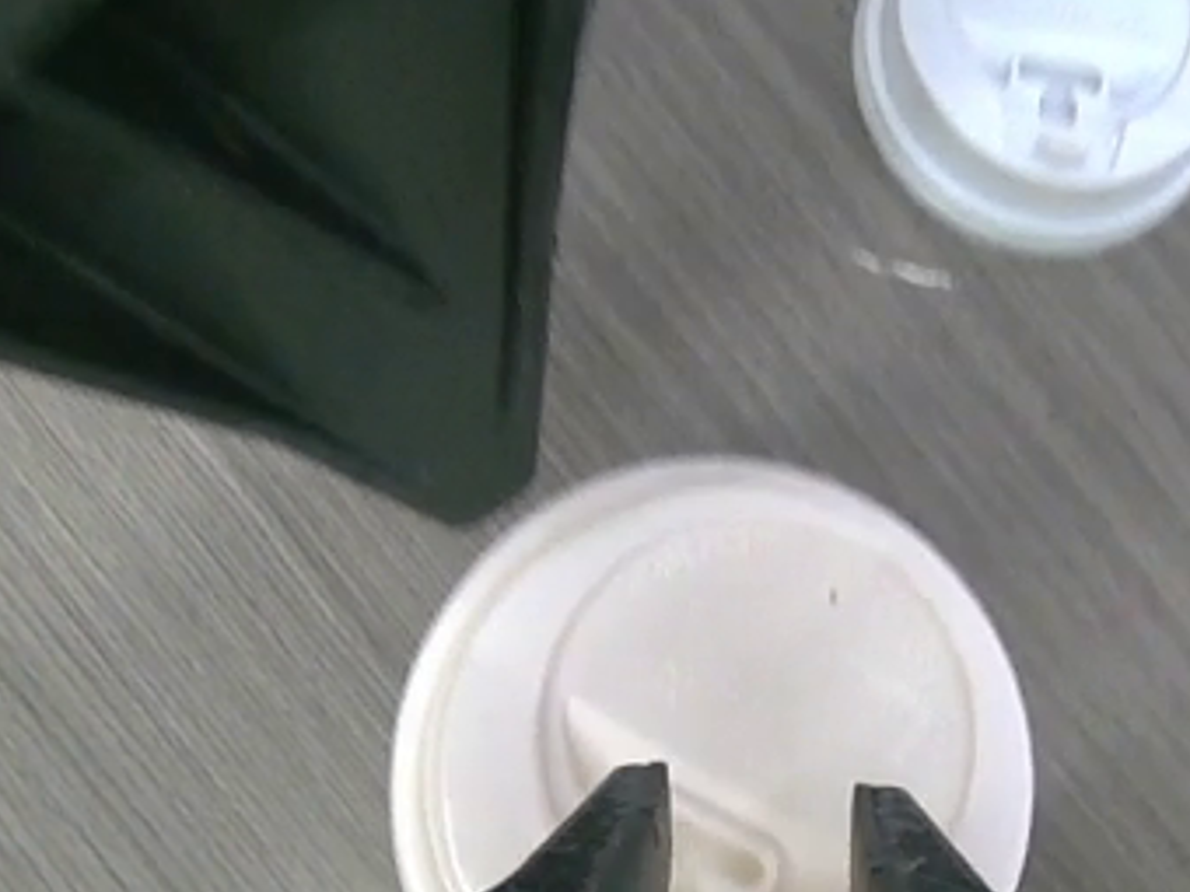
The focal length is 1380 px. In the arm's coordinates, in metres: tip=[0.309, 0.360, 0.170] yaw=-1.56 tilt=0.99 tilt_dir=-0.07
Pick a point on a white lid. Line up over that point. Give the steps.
White lid: pixel (1041, 40)
Spot straight below the gripper: (726, 815)
Gap right in the image ≈ 0.078 m
Gap up in the image ≈ 0.171 m
Image right, in the arm's axes = (cos(yaw), sin(yaw)) = (cos(-1.56), sin(-1.56)) = (0.011, -1.000)
Image up, in the arm's axes = (-sin(yaw), cos(yaw)) = (1.000, 0.011)
Move = gap right · image right + gap up · image up = 0.078 · (0.011, -1.000) + 0.171 · (1.000, 0.011) = (0.172, -0.076) m
Goal = tip + move = (0.309, 0.360) + (0.172, -0.076) = (0.481, 0.284) m
Length of the move = √(0.172² + (-0.076)²) = 0.188 m
Lined up before moving (within 0.02 m)? 0.188 ≥ 0.02, so no
